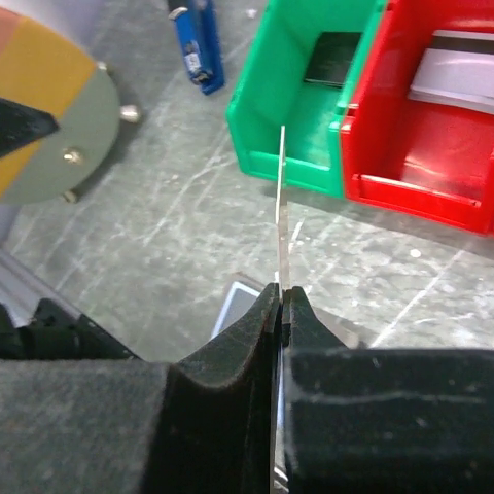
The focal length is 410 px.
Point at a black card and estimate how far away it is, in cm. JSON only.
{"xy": [330, 61], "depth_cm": 40.6}
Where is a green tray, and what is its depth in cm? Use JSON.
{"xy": [271, 98], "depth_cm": 40.0}
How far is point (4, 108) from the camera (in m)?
0.262
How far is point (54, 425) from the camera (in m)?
0.031
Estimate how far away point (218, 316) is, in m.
0.427
